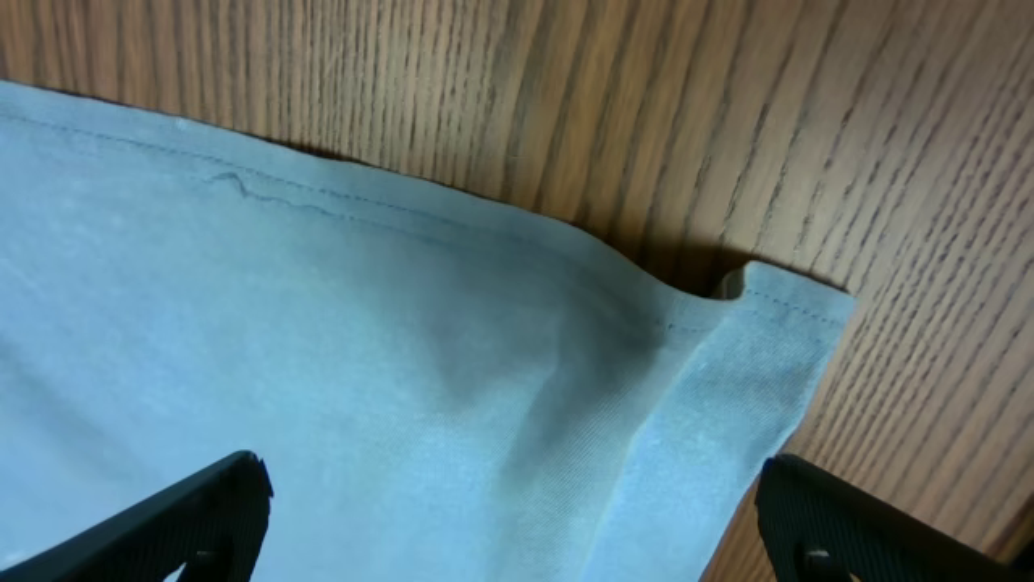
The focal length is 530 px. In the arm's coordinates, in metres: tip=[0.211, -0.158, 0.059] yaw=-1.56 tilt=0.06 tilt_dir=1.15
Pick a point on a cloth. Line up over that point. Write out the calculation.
Cloth: pixel (514, 413)
Spot straight below the gripper: (525, 315)
Error right in the picture ~ -0.003 m
Error up in the picture ~ -0.035 m
Picture right, in the arm's axes = (cos(yaw), sin(yaw)) = (cos(-1.56), sin(-1.56)) = (0.011, -1.000)
Picture up, in the arm's axes = (-sin(yaw), cos(yaw)) = (1.000, 0.011)
Move = error right * picture right + error up * picture up = -0.003 * (0.011, -1.000) + (-0.035) * (1.000, 0.011) = (-0.035, 0.003) m
New position = tip + move = (0.211, -0.158) + (-0.035, 0.003) = (0.176, -0.155) m
Distance to move = sqrt((-0.035)**2 + 0.003**2) = 0.035 m
Lined up before the move (within 0.02 m)? 0.035 >= 0.02, so no
